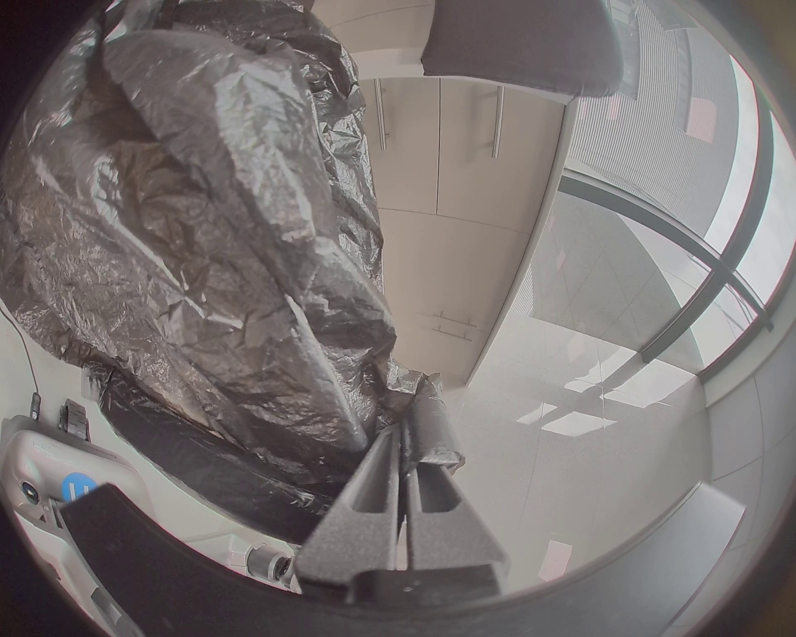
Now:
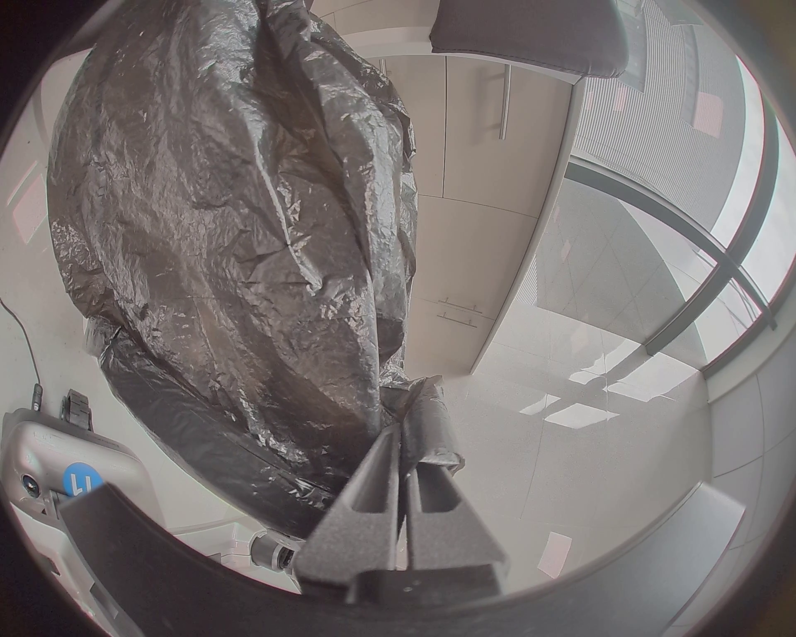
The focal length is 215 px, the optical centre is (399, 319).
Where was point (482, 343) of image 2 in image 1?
[477, 355]
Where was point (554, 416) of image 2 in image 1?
[551, 425]
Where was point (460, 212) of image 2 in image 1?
[454, 229]
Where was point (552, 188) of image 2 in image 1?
[545, 203]
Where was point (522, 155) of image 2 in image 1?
[515, 172]
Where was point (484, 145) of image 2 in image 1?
[476, 163]
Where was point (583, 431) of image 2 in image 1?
[580, 440]
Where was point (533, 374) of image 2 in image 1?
[529, 384]
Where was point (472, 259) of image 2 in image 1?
[466, 274]
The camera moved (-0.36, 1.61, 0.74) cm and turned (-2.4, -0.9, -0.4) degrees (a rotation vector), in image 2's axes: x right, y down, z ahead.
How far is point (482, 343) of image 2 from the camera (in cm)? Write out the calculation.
Match in image 1: (477, 355)
Lens distortion: small
Without the rotation = (477, 355) rotated by (2.4, 0.9, 0.4) degrees = (480, 347)
Parallax in y = 347 − 343 = 4 px, too small to triangulate
Depth by eye ≈ 80.5 cm
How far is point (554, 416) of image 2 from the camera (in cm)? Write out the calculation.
Match in image 1: (551, 425)
Lens distortion: too large to triangulate
Depth by eye ≈ 80.4 cm
